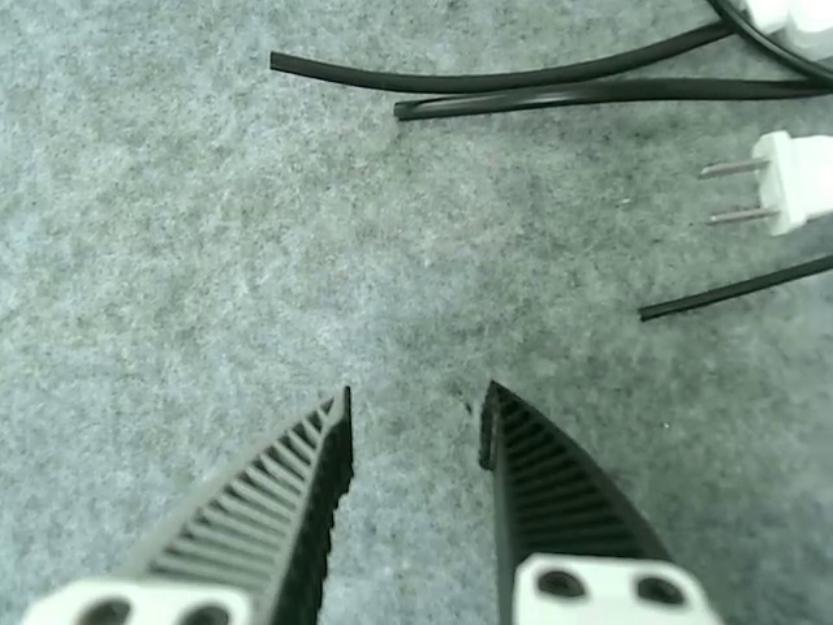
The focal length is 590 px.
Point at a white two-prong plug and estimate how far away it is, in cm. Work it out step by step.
Position in the image: (794, 168)
Edges: (766, 136), (766, 218)
Apparent size = 218 - 136 = 82 px
Physical size ≈ 2.0 cm
Distance from the camera = focal length · physical size / apparent size = 590 · 2.0 / 82 = 14.4 cm
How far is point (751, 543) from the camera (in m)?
0.140
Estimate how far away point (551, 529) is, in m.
0.092
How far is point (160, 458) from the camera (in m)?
0.167
